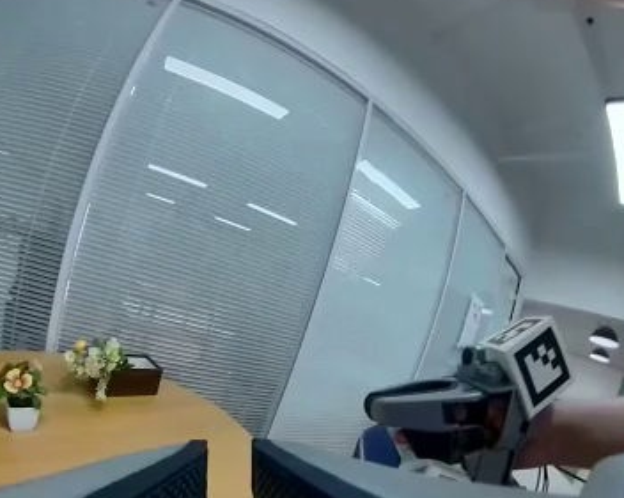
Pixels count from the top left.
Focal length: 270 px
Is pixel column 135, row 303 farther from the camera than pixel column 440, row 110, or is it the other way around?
Pixel column 440, row 110.
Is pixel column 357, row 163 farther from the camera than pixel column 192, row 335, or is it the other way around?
Pixel column 357, row 163.
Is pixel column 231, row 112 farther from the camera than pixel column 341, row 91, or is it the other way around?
Pixel column 341, row 91.
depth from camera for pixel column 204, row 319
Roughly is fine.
1034 mm.
